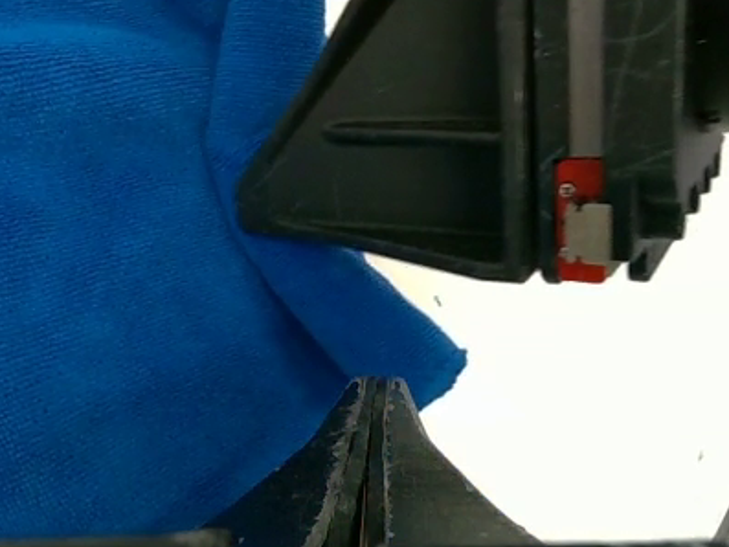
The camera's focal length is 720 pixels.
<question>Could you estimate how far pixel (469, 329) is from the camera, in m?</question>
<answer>0.242</answer>
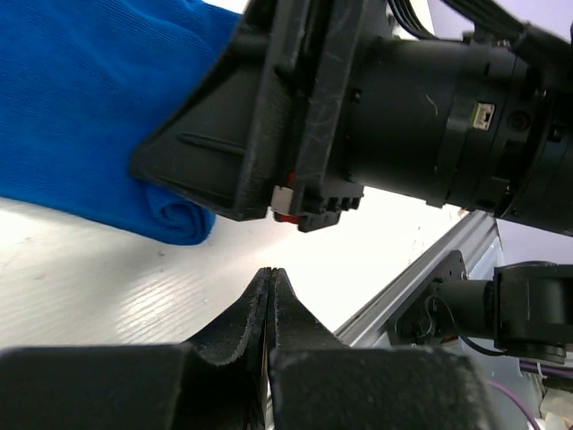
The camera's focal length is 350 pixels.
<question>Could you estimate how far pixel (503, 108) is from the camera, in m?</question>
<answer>0.103</answer>
